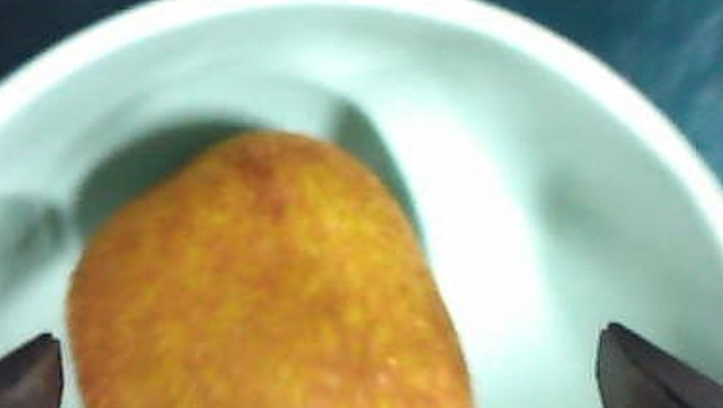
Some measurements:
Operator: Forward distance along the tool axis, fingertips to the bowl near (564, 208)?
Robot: 1.5 in
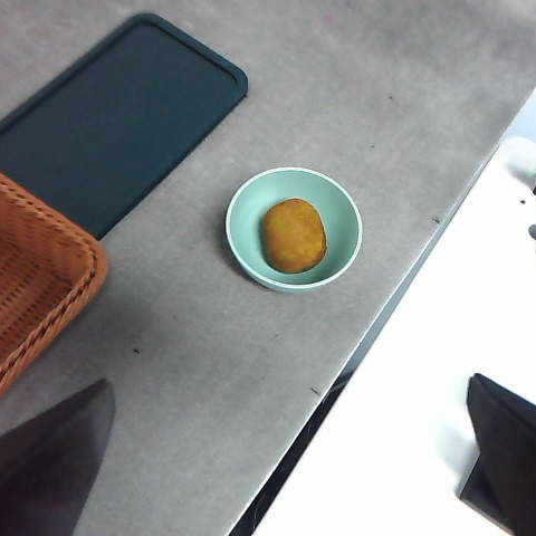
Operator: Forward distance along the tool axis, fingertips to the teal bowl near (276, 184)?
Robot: 14.5 in
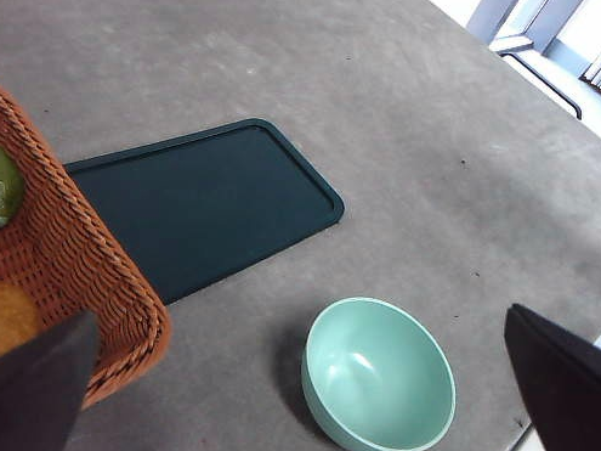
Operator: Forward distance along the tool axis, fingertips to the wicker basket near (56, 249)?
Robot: 10.3 in
